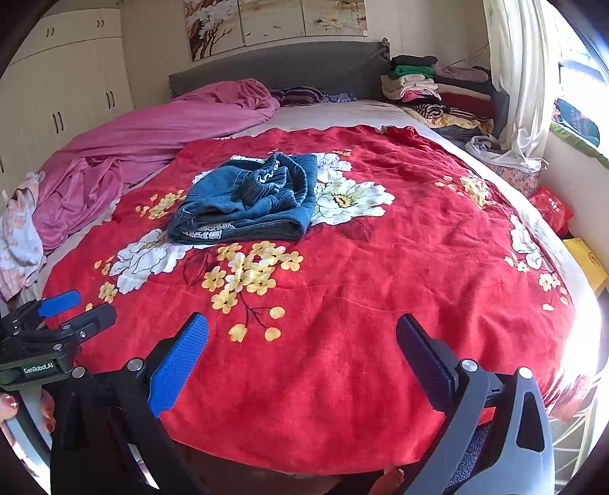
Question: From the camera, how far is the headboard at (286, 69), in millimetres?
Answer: Approx. 1617 mm

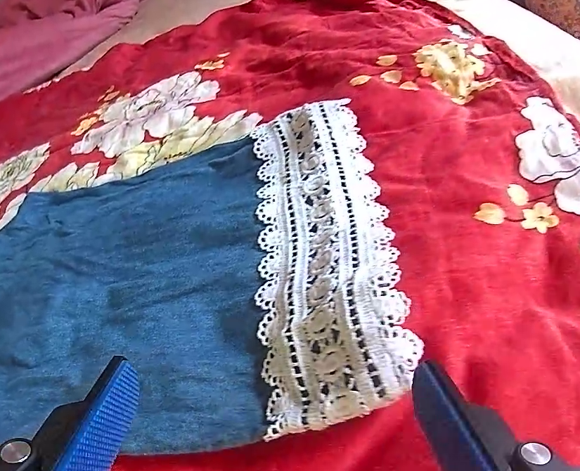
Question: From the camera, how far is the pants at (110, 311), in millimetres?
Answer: Approx. 230 mm

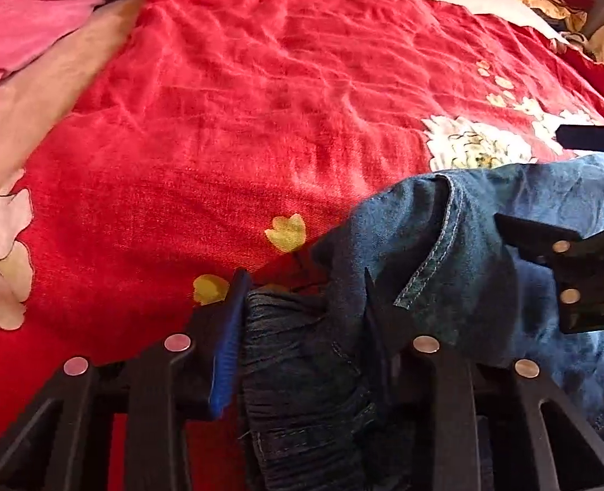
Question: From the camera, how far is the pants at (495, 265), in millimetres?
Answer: Approx. 132 mm

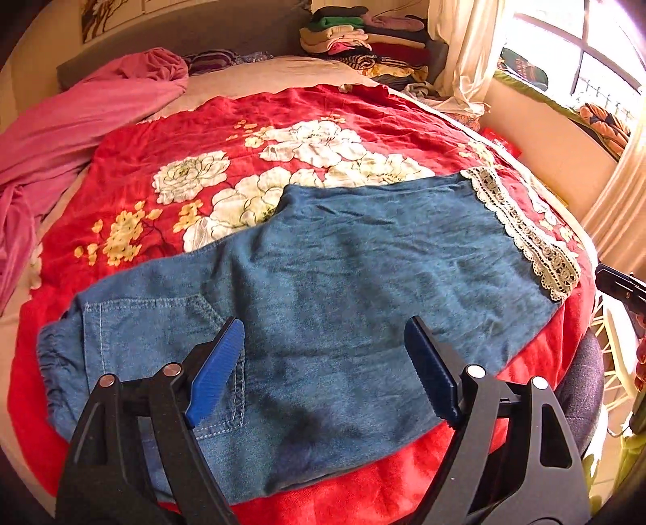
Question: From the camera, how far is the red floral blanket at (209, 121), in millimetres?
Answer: Approx. 427 mm

